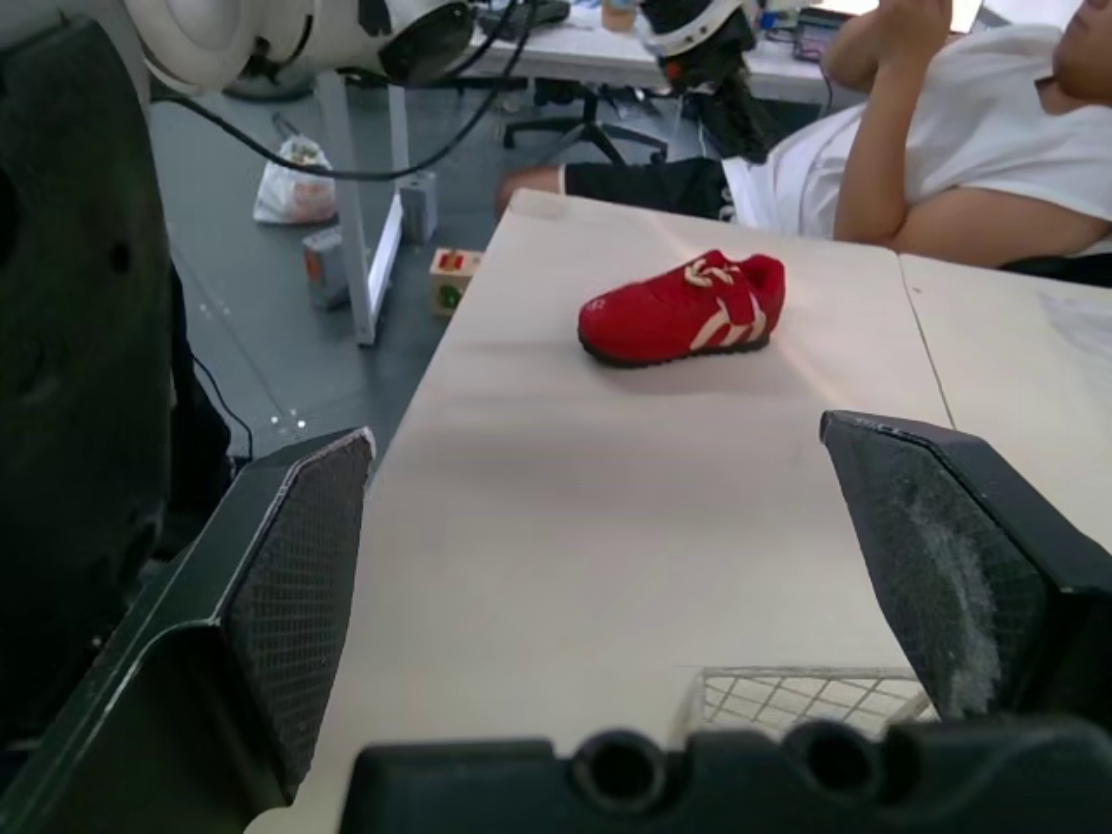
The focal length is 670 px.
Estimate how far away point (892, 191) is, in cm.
83.2
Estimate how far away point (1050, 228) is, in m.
0.809
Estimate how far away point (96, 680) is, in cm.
5.4
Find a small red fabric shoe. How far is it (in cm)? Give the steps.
Position in the image: (716, 304)
Opposite edges: (579, 323), (784, 293)
Span in pixels = √((784 − 579)² + (323 − 293)²) = 207 px
Real span ≈ 15.2 cm
Distance = focal length × real span ÷ span in pixels = 670 × 15.2 ÷ 207 = 49.2 cm
